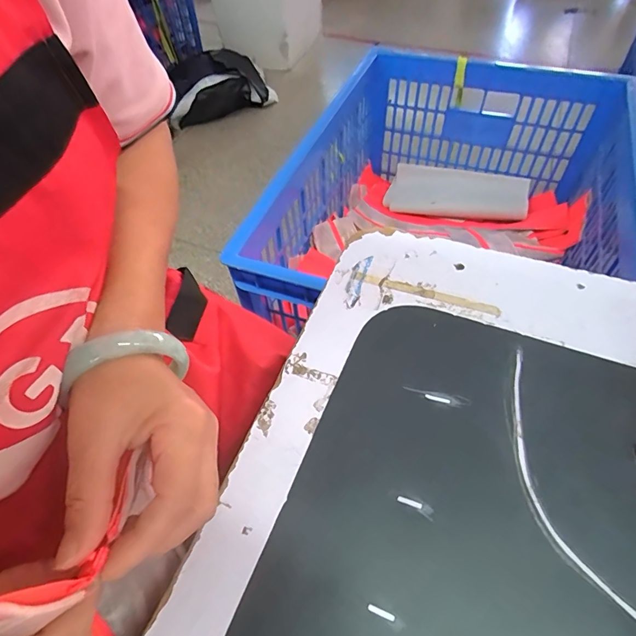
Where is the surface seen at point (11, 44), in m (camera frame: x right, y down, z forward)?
(-0.124, -0.111, 0.166)

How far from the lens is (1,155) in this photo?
0.166 m

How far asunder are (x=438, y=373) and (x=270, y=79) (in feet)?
6.922

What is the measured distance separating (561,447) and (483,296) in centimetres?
13.6

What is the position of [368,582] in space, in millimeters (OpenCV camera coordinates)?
(30, 158, 245)

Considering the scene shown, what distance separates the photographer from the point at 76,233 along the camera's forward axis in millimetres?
206

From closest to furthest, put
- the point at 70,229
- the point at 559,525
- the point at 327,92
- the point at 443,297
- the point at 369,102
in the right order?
the point at 70,229
the point at 559,525
the point at 443,297
the point at 369,102
the point at 327,92

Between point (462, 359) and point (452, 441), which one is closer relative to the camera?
point (452, 441)

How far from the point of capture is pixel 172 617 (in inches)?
9.34

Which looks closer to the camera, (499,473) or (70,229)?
(70,229)

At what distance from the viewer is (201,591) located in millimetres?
246

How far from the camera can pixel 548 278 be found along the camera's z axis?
373mm

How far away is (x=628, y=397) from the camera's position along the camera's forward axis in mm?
306

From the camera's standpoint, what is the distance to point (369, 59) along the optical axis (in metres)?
1.014

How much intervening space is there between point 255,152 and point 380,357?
1.495 meters

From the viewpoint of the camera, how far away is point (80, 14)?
20.4 centimetres

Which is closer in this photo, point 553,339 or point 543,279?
point 553,339

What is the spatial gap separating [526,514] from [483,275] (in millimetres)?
203

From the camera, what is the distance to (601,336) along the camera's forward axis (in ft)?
1.088

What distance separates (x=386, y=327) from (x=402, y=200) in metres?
0.936

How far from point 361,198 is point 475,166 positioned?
0.318 meters

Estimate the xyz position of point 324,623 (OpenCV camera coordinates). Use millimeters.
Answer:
(4, 173, 232)

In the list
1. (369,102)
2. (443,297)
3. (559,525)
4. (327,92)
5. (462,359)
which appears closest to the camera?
(559,525)
